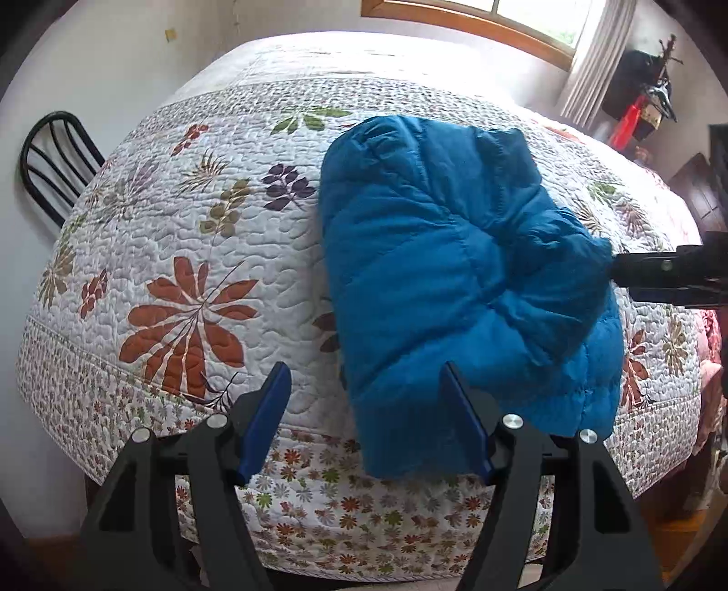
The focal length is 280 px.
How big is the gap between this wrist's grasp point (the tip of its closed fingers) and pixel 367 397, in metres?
0.036

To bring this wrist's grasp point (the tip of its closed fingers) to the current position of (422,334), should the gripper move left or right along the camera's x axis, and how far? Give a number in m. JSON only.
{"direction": "right", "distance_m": 0.033}

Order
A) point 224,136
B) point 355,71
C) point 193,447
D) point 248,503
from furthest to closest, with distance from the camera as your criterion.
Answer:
point 355,71
point 224,136
point 248,503
point 193,447

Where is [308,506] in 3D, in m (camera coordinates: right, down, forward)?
(-0.045, 0.163, 0.174)

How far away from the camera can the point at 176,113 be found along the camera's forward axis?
0.429 metres

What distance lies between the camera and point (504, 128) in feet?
1.373

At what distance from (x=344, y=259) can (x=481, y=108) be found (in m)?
0.512

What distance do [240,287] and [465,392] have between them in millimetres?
241

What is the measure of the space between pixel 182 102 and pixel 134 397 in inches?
26.71

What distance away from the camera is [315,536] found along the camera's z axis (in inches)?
6.29

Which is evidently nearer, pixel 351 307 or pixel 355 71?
pixel 351 307

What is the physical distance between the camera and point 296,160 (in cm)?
34.7

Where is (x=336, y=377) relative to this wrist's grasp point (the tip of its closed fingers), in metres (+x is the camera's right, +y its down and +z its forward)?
(-0.025, 0.031, 0.099)

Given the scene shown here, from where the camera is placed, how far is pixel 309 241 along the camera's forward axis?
11.35 inches

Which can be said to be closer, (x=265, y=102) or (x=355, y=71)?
(x=265, y=102)

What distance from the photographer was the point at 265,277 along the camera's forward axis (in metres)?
0.269

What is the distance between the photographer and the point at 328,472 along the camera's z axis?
7.58 inches

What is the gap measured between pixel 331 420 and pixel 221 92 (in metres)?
0.706

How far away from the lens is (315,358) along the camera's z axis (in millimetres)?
236

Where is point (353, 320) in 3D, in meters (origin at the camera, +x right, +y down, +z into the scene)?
(-0.008, 0.014, 0.183)

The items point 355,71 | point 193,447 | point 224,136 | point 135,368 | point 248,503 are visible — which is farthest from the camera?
point 355,71

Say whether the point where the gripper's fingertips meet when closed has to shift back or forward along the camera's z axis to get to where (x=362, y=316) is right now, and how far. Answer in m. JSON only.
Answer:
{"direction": "forward", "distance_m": 0.048}

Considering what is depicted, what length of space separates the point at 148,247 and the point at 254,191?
0.165 m

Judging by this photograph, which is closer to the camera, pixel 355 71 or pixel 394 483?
pixel 394 483

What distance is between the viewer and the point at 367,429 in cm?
15.9

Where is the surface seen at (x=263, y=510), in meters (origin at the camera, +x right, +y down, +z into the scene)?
(-0.083, 0.171, 0.168)

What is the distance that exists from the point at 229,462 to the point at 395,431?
0.108m
